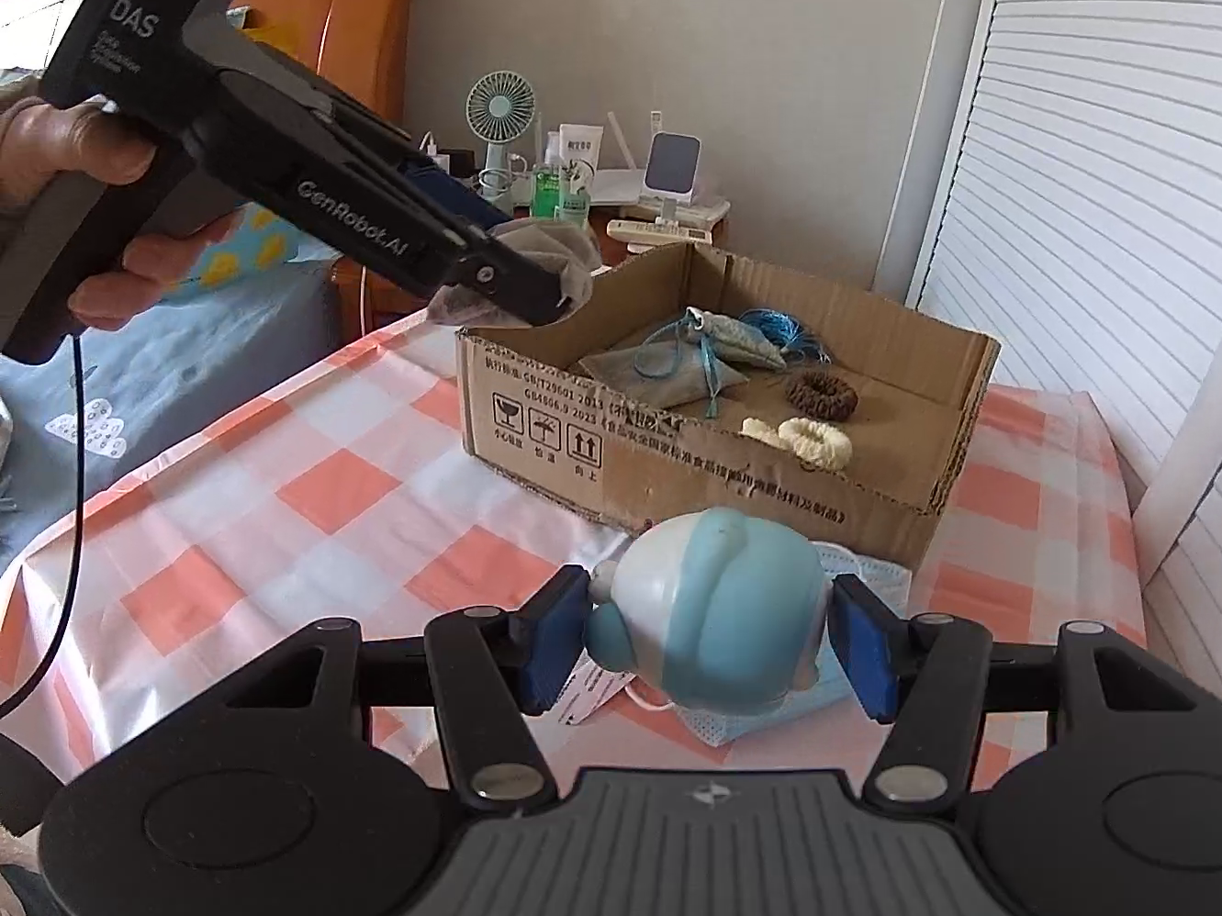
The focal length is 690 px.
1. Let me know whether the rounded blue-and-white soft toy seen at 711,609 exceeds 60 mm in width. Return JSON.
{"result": false}
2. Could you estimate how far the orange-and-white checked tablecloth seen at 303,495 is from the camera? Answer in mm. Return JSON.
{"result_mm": 327}
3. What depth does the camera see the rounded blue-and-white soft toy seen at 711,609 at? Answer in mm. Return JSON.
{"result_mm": 117}
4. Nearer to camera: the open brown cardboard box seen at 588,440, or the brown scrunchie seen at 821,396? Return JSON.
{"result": "open brown cardboard box"}
